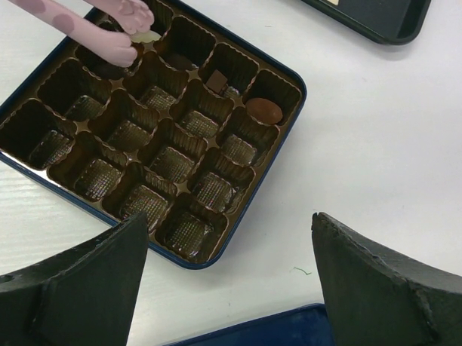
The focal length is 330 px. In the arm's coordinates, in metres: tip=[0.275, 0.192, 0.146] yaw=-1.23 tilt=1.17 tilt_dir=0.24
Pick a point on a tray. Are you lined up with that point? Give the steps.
Tray: at (84, 107)
Where the gripper would land if it went straight down: (196, 243)
Gap right in the picture ≈ -0.101 m
Gap up in the picture ≈ 0.115 m
Picture right, in the arm's axes = (cos(yaw), sin(yaw)) = (cos(-1.23), sin(-1.23)) = (0.334, -0.942)
Picture up, in the arm's axes = (-sin(yaw), cos(yaw)) = (0.942, 0.334)
Move = gap right × picture right + gap up × picture up = -0.101 × (0.334, -0.942) + 0.115 × (0.942, 0.334) = (0.075, 0.134) m
Target = tip + move = (0.275, 0.192) + (0.075, 0.134) = (0.350, 0.326) m
Length of the move = √(0.075² + 0.134²) = 0.154 m
Lined up (within 0.02 m)? 0.154 ≥ 0.02, so no
